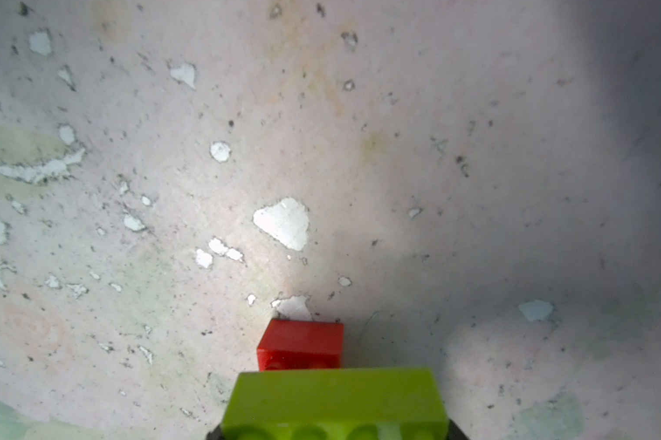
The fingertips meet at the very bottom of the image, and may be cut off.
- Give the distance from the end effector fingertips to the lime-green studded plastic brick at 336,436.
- ~0.6 in
